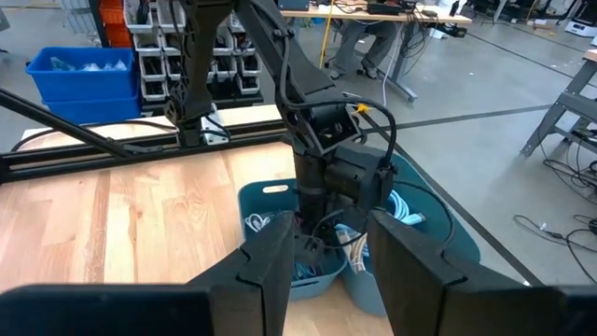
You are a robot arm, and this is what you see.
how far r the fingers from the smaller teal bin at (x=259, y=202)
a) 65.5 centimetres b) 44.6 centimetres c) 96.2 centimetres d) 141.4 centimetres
b
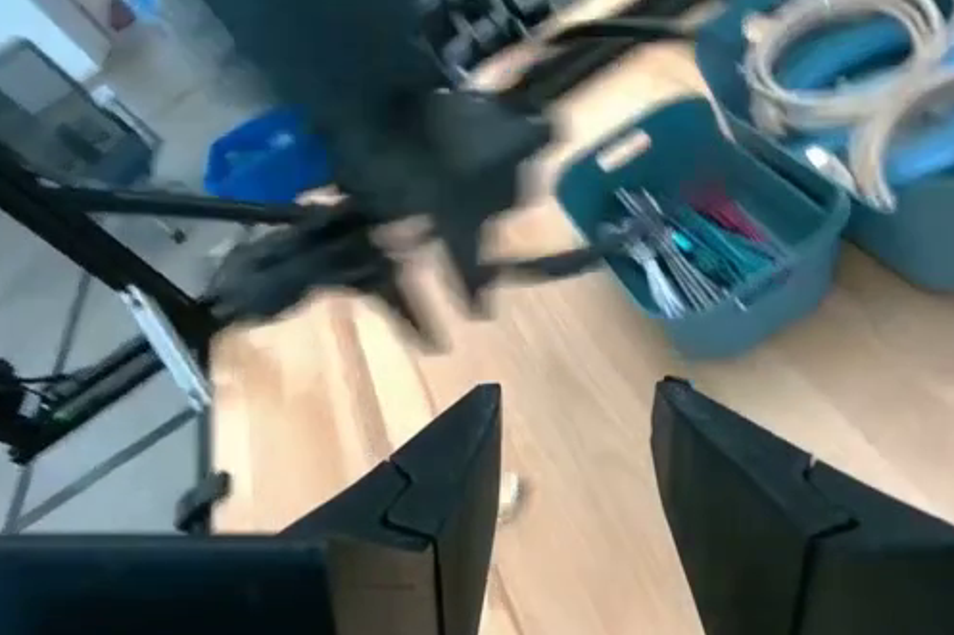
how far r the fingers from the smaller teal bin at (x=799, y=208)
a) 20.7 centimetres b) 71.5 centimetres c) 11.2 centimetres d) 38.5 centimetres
d
